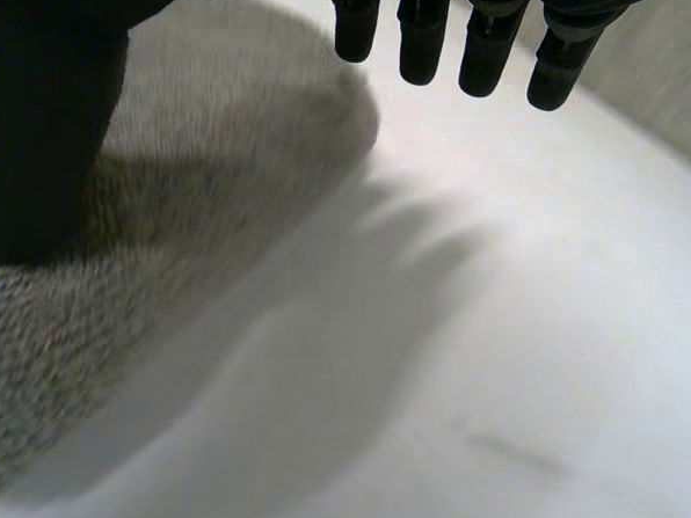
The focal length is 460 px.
Of the point at <499, 290> and the point at <312, 474>, the one sitting further away is the point at <499, 290>.
Of the point at <622, 366> and the point at <398, 133>, the one sitting further away is the point at <398, 133>.
Of the point at <573, 245> and the point at <370, 487>, the one sitting further away is the point at <573, 245>.
From where the picture was taken, the point at <402, 188> is about 237 mm away.
The distance of the point at <622, 366> from the point at <312, 474> is about 156 mm.
The estimated distance from the point at <398, 133> to the point at <499, 290> is 118 mm.
